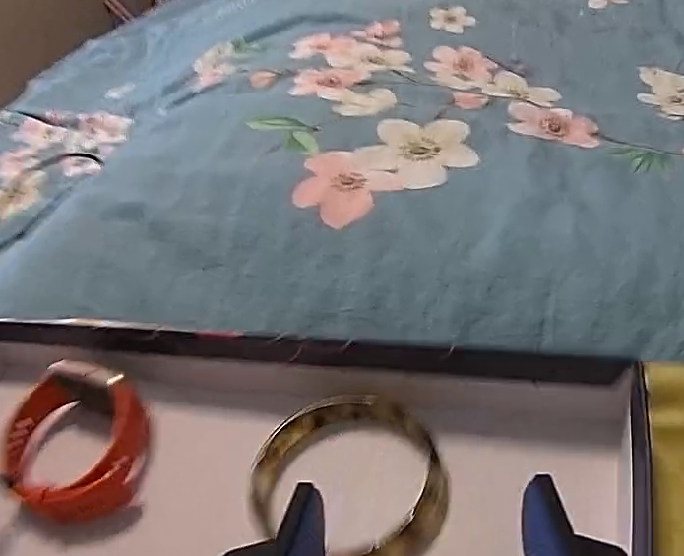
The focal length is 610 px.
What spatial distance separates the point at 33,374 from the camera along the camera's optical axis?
0.861ft

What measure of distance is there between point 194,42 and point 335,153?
1.997ft

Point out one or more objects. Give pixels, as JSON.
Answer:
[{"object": "tortoiseshell-patterned round bangle", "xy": [353, 481]}]

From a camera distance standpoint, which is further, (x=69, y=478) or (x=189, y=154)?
(x=189, y=154)

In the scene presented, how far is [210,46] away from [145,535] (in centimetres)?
80.6

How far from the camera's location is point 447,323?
359mm

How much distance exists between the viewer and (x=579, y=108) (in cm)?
53.7

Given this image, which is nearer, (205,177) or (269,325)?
(269,325)

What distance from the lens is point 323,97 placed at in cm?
54.1

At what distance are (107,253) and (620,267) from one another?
0.38 meters

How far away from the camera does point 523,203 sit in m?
0.40

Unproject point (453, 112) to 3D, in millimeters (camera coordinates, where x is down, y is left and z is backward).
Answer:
(-146, -94, -511)

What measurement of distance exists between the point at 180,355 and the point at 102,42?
121.3 cm

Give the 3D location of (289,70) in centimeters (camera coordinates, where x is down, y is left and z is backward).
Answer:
(-21.6, 5.8, -60.5)

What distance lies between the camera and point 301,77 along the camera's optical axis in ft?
1.91

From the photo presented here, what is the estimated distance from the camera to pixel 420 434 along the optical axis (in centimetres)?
18.4

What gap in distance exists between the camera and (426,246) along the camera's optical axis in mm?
384

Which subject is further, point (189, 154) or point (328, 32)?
point (328, 32)
